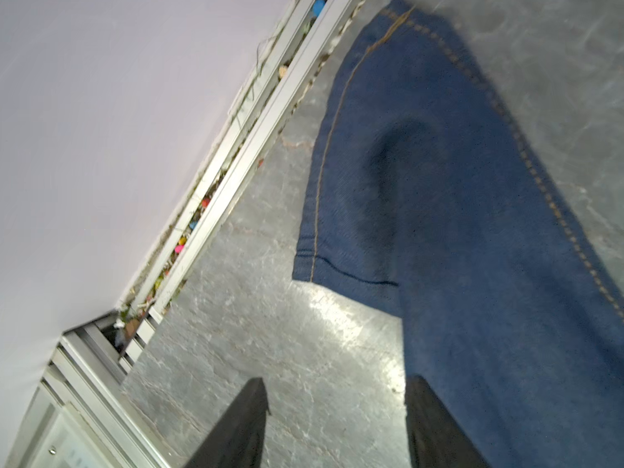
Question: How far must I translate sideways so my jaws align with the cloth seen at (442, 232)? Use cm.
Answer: right 6.3 centimetres

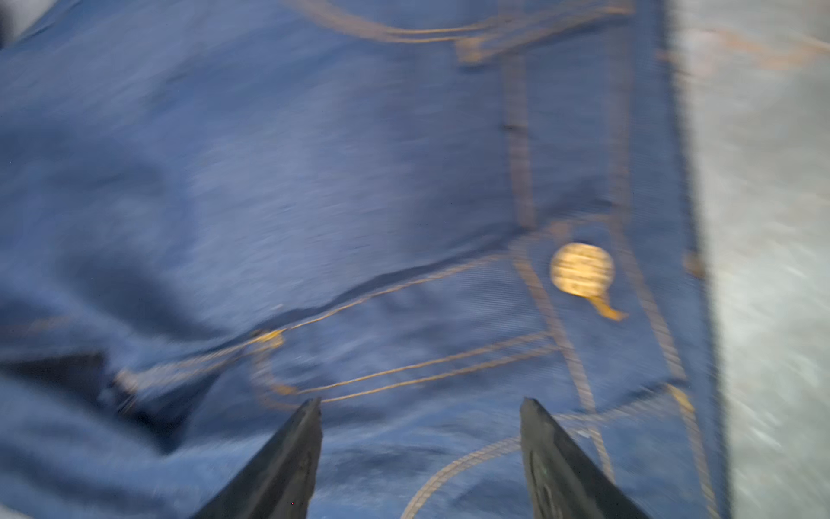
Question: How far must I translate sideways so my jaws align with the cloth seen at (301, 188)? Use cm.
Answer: left 5.8 centimetres

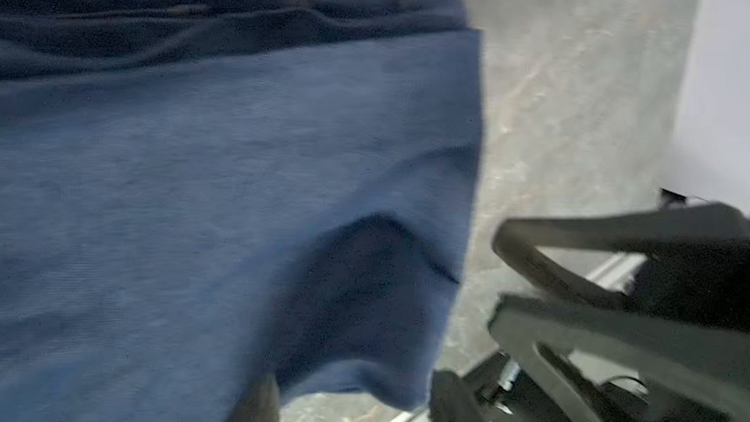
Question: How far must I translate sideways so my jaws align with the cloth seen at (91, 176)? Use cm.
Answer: left 8.1 centimetres

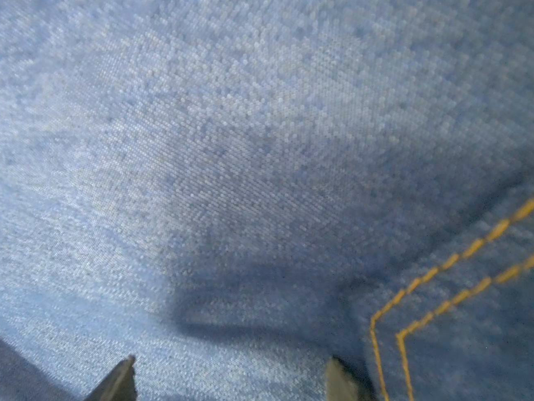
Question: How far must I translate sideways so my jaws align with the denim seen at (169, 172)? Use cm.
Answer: left 1.7 centimetres

